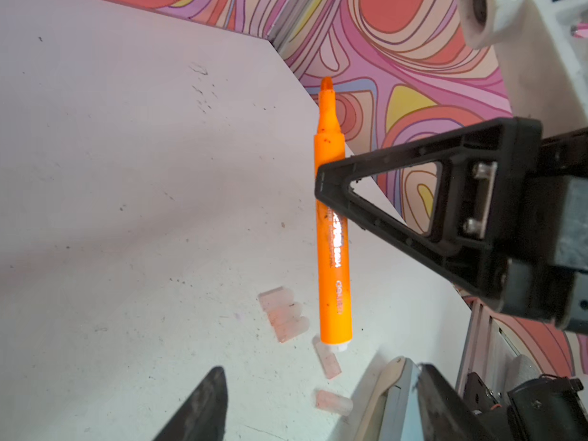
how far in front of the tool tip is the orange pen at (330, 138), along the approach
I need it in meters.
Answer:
Approximately 0.089 m.
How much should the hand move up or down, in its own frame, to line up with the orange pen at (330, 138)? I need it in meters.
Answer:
Up: 0.045 m.
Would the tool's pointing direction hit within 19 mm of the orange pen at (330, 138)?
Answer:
No
